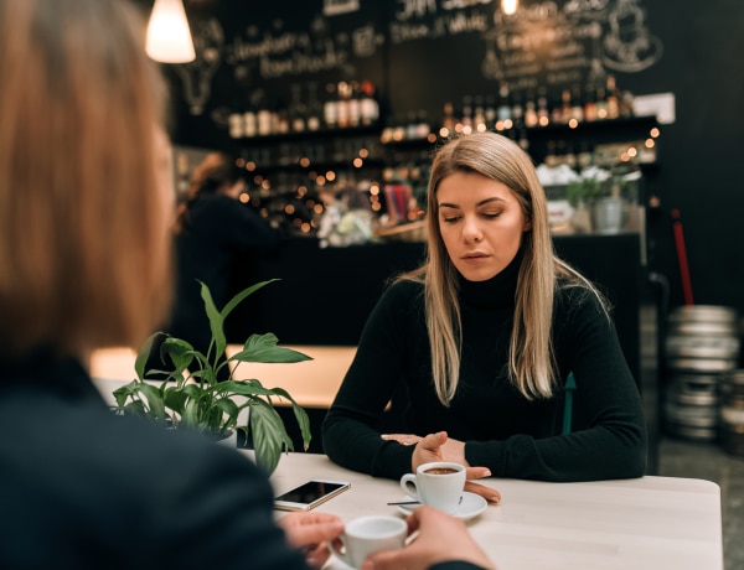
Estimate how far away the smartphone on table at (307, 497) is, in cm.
126.8
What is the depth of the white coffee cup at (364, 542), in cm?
84.8
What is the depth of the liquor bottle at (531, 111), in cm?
561.3
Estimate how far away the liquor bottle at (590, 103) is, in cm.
549.2
